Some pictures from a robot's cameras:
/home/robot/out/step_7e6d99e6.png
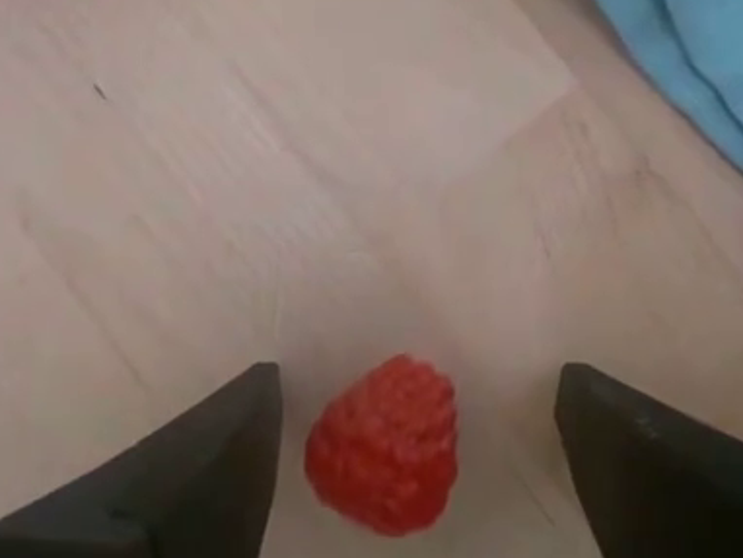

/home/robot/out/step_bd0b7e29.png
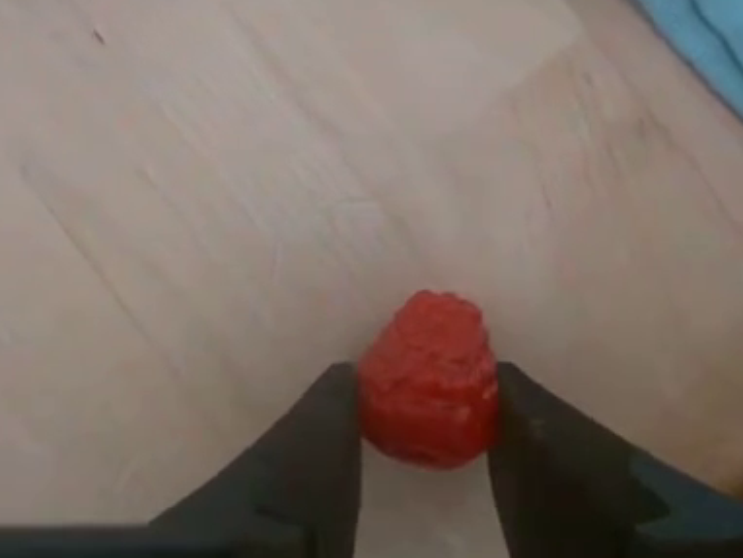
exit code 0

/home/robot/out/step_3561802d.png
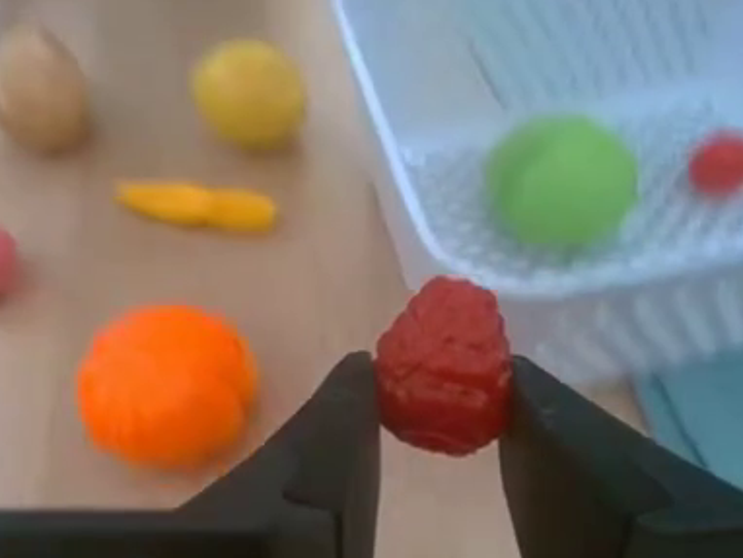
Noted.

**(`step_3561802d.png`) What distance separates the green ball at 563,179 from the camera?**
Close to 21.4 cm.

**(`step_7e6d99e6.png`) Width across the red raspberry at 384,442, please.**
Maybe 2.1 cm.

